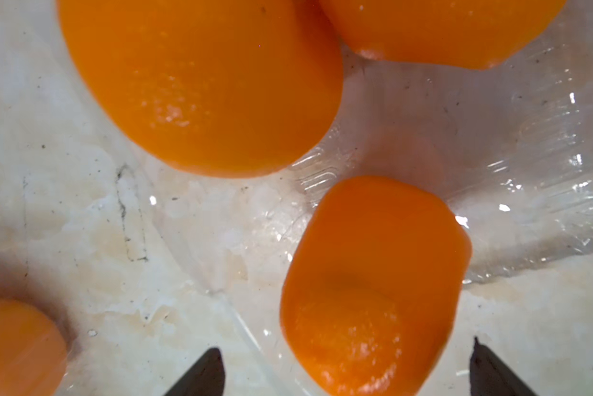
Input: Relative to the gripper, how far over to the left or right is the orange located at [380, 282] (centimetres)? Just the number. Use signs: + is right.
Output: 1.1
Input: In the direction the gripper is pointing, how far off is the orange located at [380, 282] (centimetres)? Just the number.
Output: 1.4
